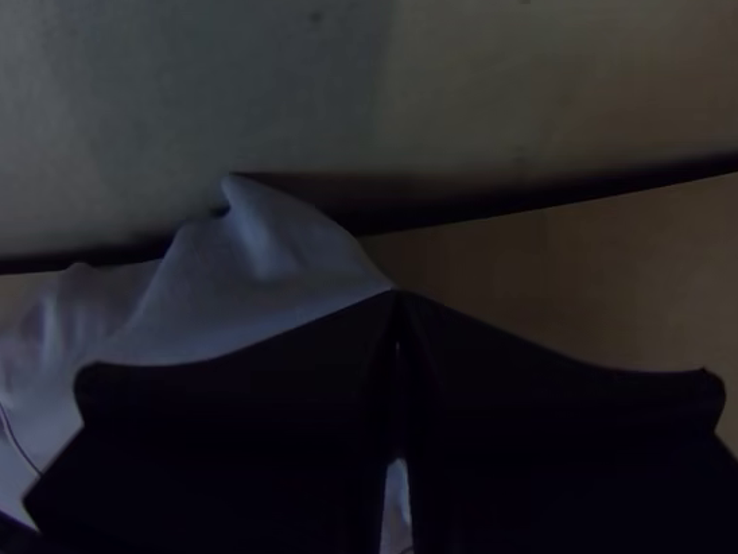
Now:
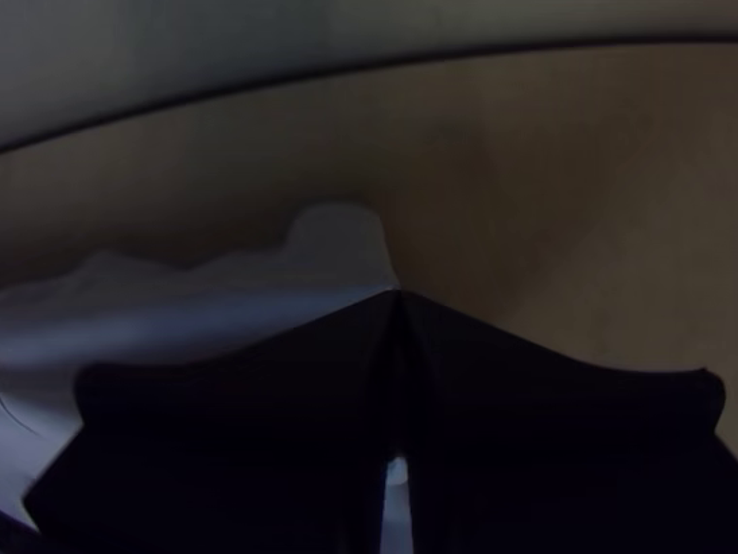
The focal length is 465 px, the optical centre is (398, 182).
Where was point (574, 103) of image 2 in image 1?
[681, 253]
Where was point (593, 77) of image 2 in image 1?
[699, 216]
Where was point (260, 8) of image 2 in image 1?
[280, 144]
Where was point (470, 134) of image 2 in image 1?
[562, 308]
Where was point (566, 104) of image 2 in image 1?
[672, 256]
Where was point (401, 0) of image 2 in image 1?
[474, 133]
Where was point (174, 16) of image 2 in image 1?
[163, 151]
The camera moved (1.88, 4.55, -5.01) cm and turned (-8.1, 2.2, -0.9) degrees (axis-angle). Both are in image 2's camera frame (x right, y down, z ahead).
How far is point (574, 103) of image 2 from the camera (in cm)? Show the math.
Same point in image 1: (681, 253)
Lens distortion: too large to triangulate
Estimated depth ~ 21.1 cm
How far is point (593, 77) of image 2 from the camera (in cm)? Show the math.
Same point in image 1: (699, 216)
Lens distortion: too large to triangulate
Estimated depth ~ 21.5 cm
